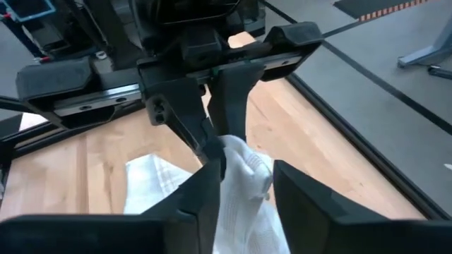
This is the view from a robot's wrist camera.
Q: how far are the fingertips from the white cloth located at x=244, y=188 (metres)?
0.021
